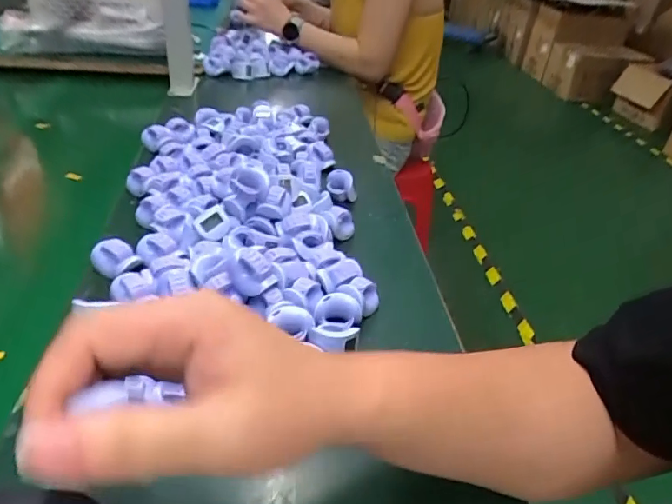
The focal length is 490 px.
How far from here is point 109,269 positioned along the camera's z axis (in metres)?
0.44

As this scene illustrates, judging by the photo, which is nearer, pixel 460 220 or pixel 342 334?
pixel 342 334

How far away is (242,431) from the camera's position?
18.9 centimetres

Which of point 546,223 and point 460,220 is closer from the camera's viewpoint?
point 546,223

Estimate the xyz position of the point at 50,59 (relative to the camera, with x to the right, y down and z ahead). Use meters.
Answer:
(-0.492, -0.332, 0.850)

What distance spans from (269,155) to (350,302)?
0.28 m

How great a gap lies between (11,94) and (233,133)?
0.55 metres

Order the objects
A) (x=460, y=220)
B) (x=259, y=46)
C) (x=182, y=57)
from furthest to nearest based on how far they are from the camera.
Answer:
(x=460, y=220)
(x=259, y=46)
(x=182, y=57)

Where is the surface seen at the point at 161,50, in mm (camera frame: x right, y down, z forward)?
(-314, -362, 885)

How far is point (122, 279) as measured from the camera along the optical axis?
0.41m

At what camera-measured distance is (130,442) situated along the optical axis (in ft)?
0.56

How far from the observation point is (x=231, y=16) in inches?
50.59

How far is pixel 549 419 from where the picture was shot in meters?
0.29

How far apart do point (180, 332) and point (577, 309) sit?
195.3 cm

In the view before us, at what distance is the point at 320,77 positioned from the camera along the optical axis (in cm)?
105.5

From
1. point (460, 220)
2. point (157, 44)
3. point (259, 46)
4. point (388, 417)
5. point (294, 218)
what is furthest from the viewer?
point (460, 220)

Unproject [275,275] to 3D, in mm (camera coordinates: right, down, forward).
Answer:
(-52, 19, 417)

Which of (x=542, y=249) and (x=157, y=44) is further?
(x=542, y=249)

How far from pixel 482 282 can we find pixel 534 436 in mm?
1760

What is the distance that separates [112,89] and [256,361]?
0.84 m

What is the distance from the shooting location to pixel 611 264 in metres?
1.94

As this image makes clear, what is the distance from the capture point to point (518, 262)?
1.82 meters

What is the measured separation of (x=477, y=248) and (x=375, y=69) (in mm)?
1067
